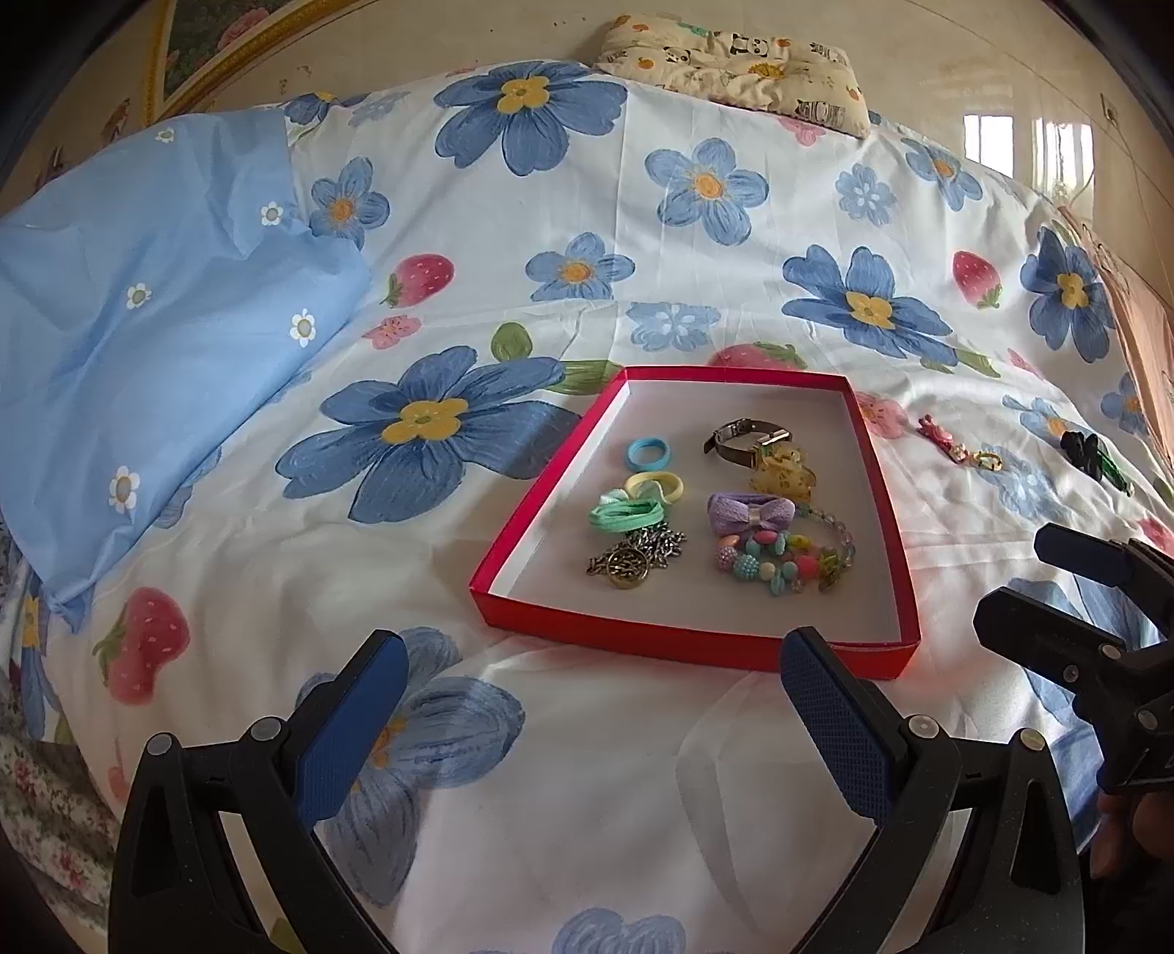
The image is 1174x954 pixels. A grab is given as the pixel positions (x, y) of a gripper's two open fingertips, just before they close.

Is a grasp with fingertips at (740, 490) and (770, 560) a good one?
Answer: Yes

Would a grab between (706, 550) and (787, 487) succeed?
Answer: No

